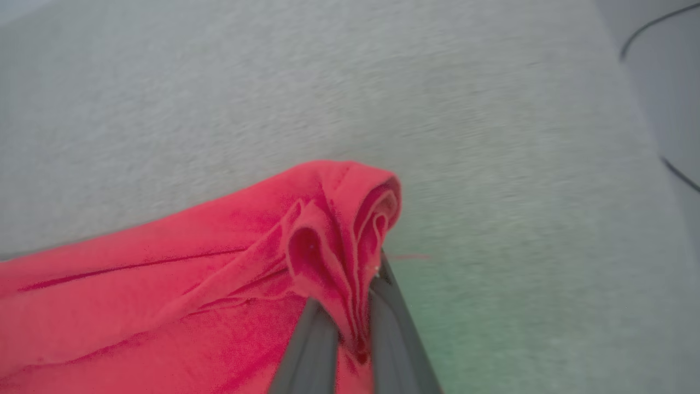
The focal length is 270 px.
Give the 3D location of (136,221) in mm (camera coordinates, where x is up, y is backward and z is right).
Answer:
(-17, -168, -136)

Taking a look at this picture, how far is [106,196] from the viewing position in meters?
0.175

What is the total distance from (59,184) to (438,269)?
267 millimetres

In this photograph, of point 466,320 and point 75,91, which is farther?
point 75,91

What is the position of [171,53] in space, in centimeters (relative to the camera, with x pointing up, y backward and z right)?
(11.2, -20.6, -14.0)

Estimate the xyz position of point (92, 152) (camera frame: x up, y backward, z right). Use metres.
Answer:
(0.031, -0.186, -0.186)

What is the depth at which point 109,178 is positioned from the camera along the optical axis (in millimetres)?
178

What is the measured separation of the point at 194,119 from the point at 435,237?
179 millimetres

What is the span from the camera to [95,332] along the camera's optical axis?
0.498 feet

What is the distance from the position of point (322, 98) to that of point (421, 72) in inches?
2.72

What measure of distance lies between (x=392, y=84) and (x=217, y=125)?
122 mm

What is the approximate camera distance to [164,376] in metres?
0.152

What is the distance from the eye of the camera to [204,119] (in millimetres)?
183

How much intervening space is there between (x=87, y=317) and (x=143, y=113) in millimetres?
139

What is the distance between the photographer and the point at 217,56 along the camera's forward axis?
20.0 cm

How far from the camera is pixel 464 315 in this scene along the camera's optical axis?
152 millimetres

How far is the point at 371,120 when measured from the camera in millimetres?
174

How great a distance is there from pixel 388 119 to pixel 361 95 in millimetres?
25

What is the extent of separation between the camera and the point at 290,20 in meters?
0.205
